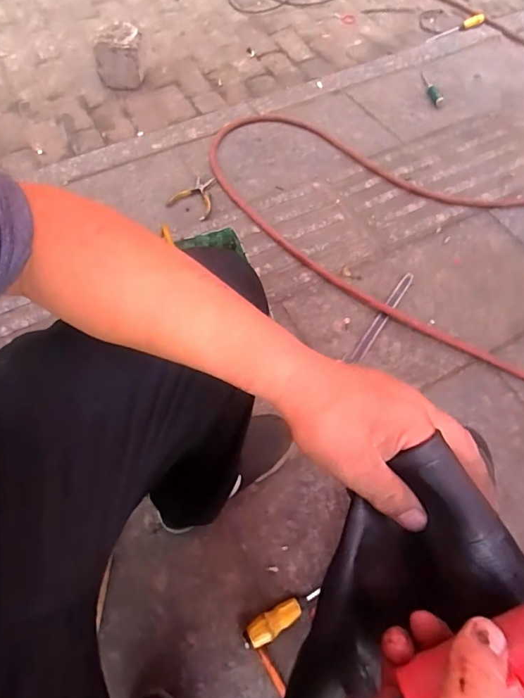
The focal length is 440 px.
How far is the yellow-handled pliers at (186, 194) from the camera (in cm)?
116.1
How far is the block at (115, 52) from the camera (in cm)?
140.5
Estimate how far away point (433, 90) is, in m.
1.408
